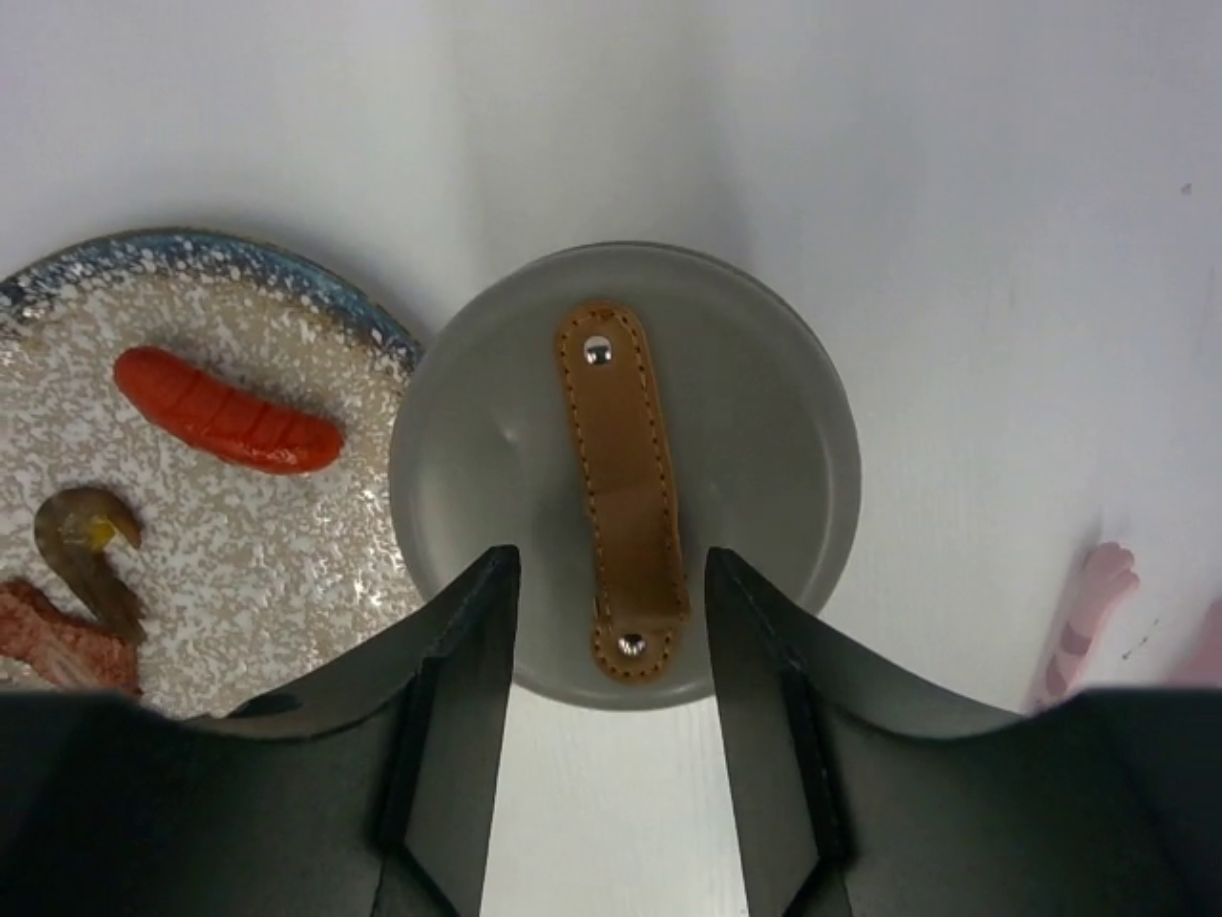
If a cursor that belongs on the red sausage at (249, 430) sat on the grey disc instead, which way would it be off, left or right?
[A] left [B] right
B
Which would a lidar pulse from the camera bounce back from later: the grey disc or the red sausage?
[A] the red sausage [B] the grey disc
A
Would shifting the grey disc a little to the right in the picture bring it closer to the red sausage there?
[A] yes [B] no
B
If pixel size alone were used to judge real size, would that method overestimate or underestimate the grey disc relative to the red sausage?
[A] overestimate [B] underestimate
A
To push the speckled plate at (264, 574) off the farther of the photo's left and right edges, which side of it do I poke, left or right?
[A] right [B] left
B
